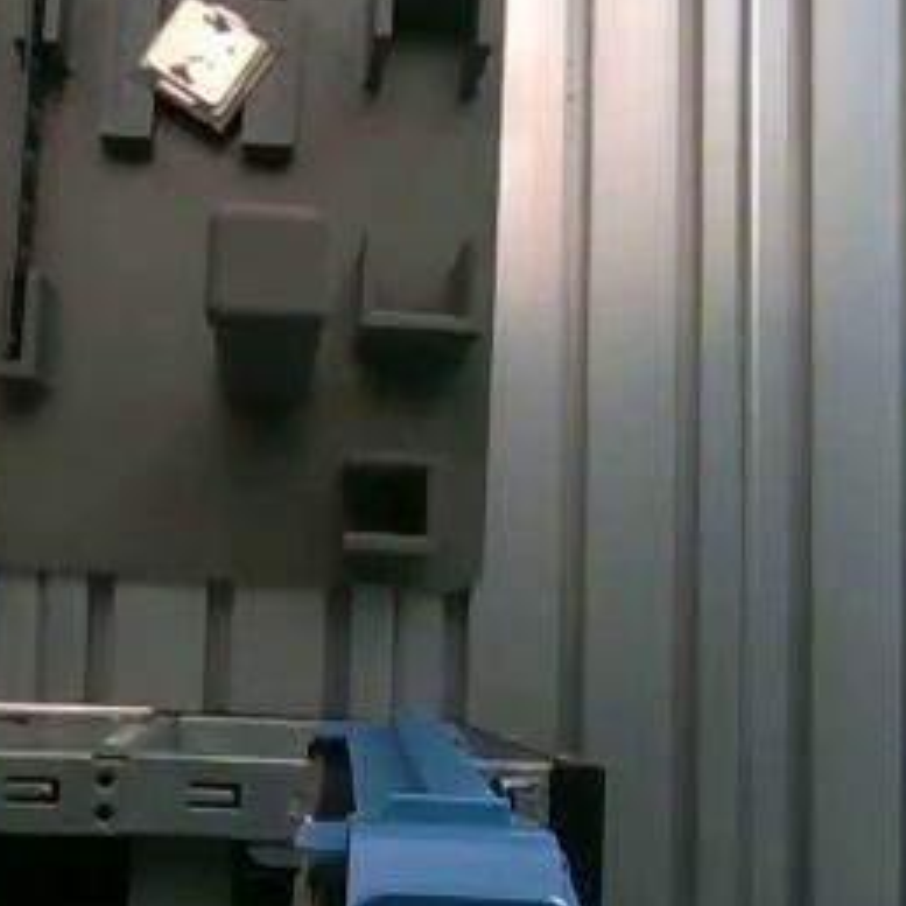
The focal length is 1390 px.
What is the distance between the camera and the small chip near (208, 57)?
~0.459 m
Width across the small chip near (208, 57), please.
~0.036 m
